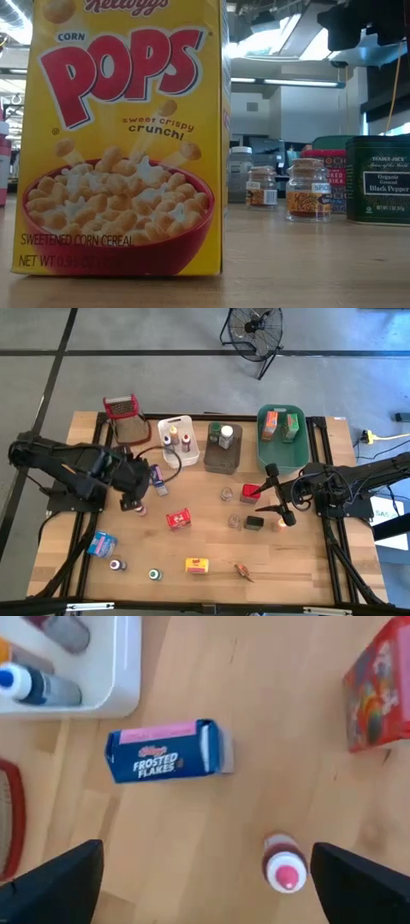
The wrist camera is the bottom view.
(1) How far is the fingertip position from the pink-capped bottle near (284, 865)? No need to be exact.
Solution: Approx. 15 cm.
(2) Camera view: the blue cereal box near (165, 750) left or right of the gripper?
Solution: Left.
